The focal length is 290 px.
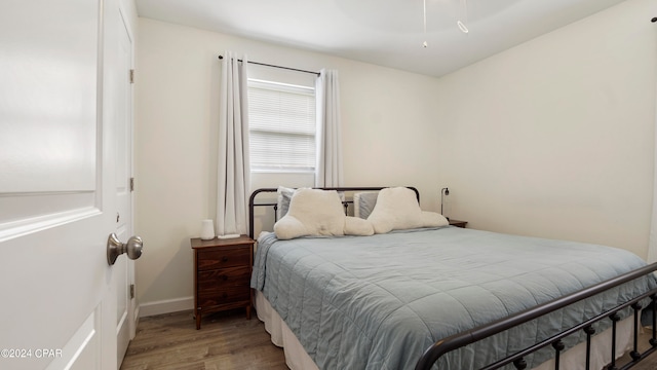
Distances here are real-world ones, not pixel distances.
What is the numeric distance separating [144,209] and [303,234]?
4.76 feet

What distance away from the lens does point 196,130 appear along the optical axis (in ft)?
9.16

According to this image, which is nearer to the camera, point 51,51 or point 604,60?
point 51,51

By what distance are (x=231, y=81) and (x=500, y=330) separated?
9.19 feet

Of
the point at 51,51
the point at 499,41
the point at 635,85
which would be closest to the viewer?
the point at 51,51

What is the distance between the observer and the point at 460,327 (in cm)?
101

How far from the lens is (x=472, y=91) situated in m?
3.64

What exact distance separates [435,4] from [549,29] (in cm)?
130

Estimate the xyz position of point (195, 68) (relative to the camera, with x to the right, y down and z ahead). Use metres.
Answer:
(-1.27, -1.12, 2.79)

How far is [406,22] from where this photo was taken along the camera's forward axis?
2.70m

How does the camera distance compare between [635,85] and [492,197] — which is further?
[492,197]

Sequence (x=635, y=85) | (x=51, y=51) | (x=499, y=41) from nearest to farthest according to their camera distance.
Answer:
(x=51, y=51) → (x=635, y=85) → (x=499, y=41)

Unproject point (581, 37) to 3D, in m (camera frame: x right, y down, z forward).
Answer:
(2.30, -1.34, 2.65)

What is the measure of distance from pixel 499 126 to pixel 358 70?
1.76 metres

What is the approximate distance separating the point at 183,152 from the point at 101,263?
92.6 inches

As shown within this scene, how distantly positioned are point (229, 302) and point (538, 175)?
3.19 meters

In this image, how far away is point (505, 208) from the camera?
326cm

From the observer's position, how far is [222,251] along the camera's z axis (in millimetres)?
2412

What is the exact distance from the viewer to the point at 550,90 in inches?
113

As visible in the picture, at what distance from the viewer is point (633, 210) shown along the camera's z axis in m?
2.34

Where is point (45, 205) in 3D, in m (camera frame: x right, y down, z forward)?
(-0.38, 0.03, 0.39)

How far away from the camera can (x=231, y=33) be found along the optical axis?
9.55 feet

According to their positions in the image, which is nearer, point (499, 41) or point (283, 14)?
point (283, 14)
